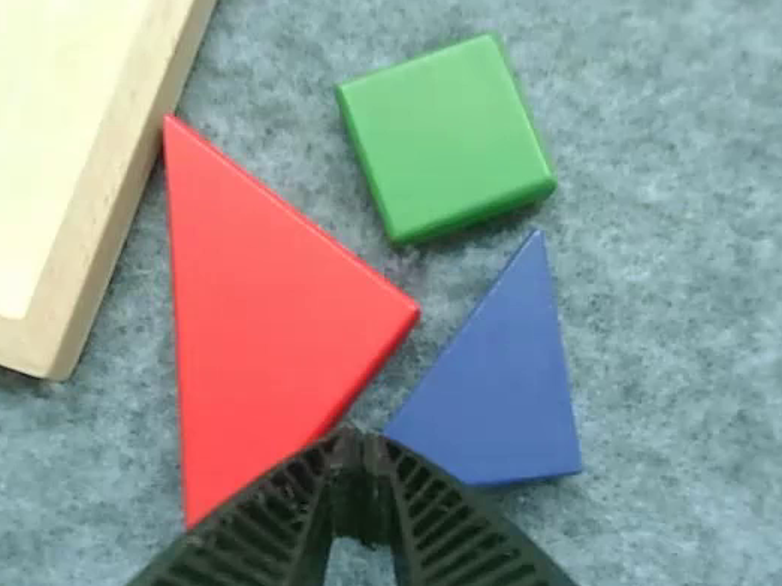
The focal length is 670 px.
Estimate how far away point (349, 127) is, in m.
0.135
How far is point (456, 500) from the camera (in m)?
0.105
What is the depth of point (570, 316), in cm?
13.6
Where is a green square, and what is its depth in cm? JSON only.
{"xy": [443, 136], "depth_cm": 13.3}
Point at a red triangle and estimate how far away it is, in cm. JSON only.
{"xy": [259, 322], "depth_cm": 13.0}
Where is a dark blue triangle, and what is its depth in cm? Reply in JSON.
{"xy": [498, 372], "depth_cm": 12.6}
